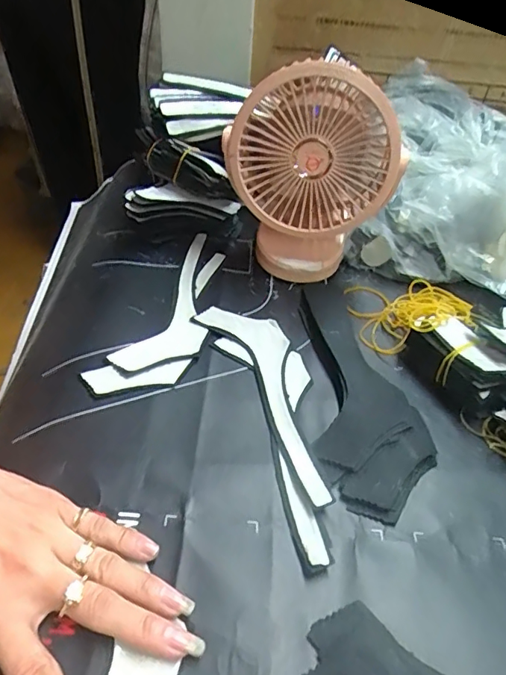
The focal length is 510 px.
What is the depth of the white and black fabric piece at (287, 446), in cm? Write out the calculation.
Endpoints: (210, 307), (325, 570)
True size ≈ 19.5 cm
Size in the image = √((325 − 210)² + (570 − 307)²) = 287 px
Distance from the camera = focal length × true size / size in the image = 510 × 19.5 / 287 = 34.7 cm
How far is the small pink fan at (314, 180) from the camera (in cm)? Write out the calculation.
Endpoints: (381, 88), (256, 256)
True size ≈ 17.3 cm
Size in the image = √((381 − 256)² + (256 − 88)²) = 209 px
Distance from the camera = focal length × true size / size in the image = 510 × 17.3 / 209 = 42.2 cm
